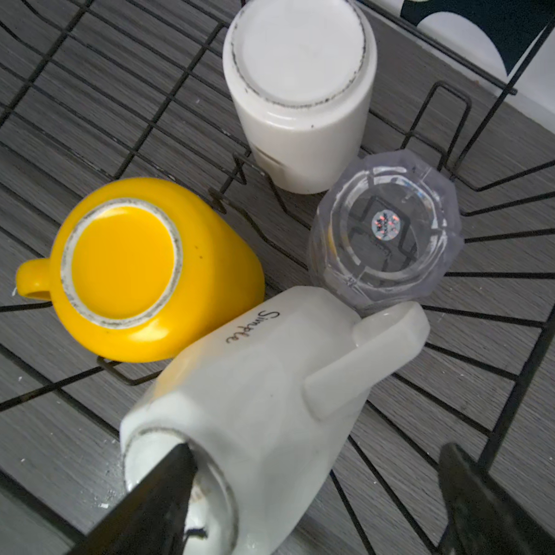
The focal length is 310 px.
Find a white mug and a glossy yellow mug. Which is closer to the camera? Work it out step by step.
White mug: at (299, 47), depth: about 15.1 cm
Glossy yellow mug: at (149, 272), depth: about 12.3 cm
Comparison: 12.3 < 15.1
Closer to the camera: glossy yellow mug
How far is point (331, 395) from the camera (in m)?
0.107
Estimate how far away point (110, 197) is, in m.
0.128
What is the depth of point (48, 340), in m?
0.243
